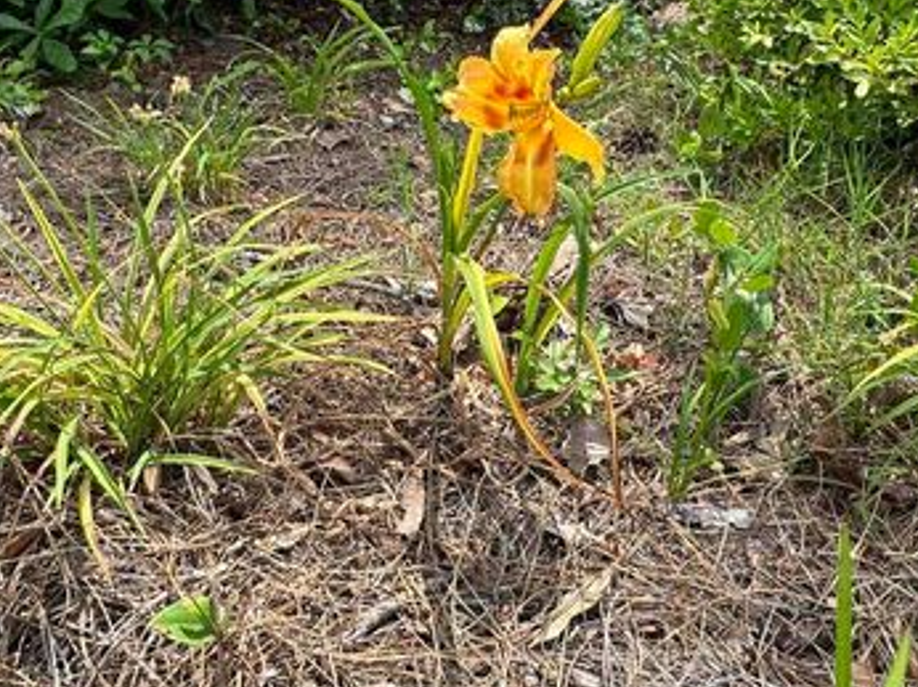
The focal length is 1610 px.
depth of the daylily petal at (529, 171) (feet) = 4.0
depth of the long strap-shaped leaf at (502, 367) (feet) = 4.1
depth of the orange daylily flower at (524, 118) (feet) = 4.1
